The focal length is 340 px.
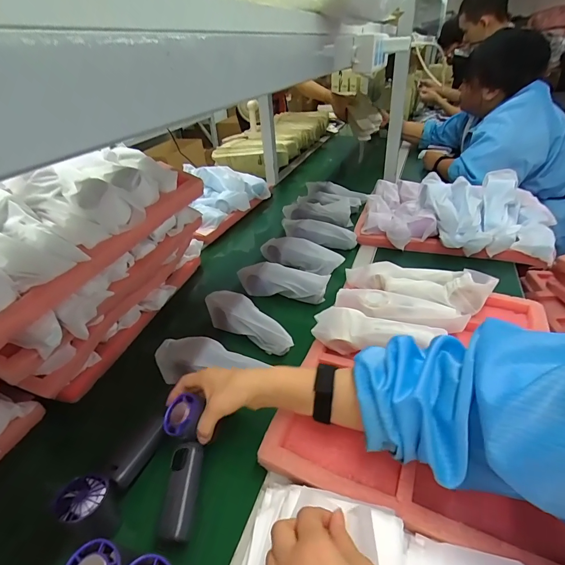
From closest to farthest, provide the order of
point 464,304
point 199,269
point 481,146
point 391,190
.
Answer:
point 464,304
point 199,269
point 391,190
point 481,146

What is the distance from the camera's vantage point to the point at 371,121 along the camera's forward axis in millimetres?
1536

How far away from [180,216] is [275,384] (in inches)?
15.72

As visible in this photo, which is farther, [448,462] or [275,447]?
[275,447]

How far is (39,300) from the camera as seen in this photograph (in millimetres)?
445

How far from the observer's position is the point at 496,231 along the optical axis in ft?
2.41

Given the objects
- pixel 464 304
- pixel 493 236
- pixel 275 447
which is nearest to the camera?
pixel 275 447

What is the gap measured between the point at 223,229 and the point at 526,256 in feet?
2.49

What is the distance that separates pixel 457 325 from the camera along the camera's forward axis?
52.5cm

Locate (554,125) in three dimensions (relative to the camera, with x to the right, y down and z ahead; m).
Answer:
(0.913, -0.528, 1.141)

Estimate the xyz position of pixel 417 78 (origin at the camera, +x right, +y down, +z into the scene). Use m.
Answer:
(0.877, -1.321, 2.205)

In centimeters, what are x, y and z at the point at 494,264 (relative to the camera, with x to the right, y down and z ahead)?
(49.1, -4.2, 79.0)

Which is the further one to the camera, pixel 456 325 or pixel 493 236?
pixel 493 236

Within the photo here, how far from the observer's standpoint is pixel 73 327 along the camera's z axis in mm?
485

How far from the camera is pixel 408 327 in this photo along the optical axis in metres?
0.51

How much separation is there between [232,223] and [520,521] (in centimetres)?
89.0

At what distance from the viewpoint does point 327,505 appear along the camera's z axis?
0.34 meters

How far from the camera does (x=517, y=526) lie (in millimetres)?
343

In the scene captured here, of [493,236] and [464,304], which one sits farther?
[493,236]

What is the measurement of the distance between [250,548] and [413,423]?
0.21 m

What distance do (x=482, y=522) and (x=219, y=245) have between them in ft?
2.76

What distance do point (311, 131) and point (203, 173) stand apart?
0.77 m

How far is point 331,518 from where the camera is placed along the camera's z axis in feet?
1.04
